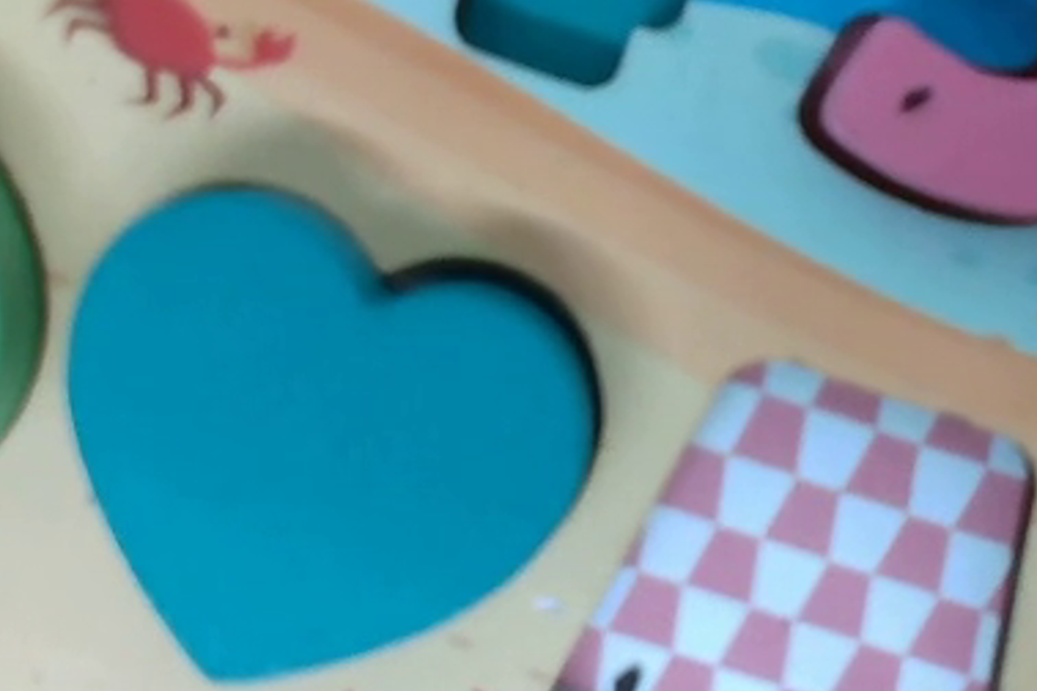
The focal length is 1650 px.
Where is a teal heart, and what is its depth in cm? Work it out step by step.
Location: (330, 451)
Opposite edges: (96, 493), (566, 317)
Apparent size = √((566 - 96)² + (493 - 317)²) = 502 px
Real size ≈ 2.9 cm
Depth = focal length · real size / apparent size = 1650 · 2.9 / 502 = 9.5 cm
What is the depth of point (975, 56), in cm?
9.9
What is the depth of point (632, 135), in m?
0.099
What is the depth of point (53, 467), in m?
0.102
